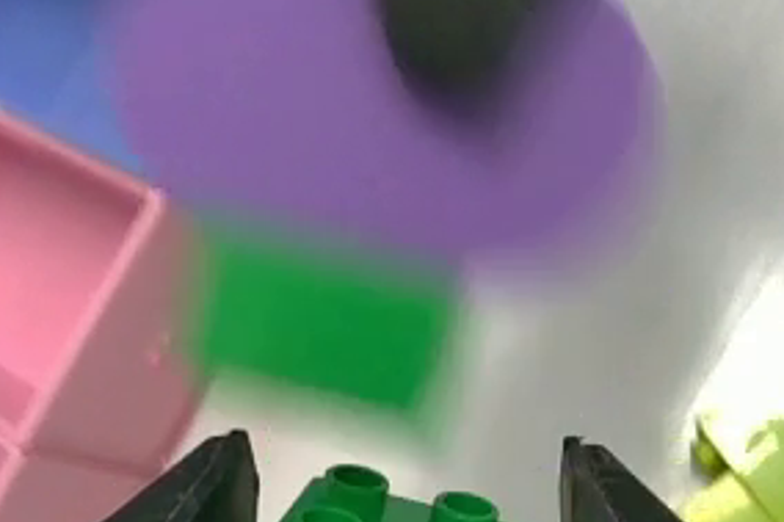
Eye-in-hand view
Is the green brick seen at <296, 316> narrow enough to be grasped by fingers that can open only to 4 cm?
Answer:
Yes
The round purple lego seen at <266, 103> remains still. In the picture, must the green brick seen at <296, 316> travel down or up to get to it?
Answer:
Up
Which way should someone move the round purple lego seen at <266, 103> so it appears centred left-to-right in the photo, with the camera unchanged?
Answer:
Right
